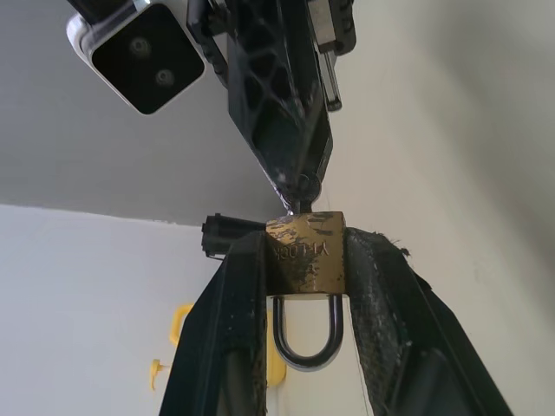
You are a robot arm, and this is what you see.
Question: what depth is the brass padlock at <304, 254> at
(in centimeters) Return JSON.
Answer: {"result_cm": 9.5}

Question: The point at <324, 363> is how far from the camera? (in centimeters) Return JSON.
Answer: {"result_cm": 10.5}

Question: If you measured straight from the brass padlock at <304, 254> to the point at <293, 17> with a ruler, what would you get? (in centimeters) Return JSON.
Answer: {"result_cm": 6.3}

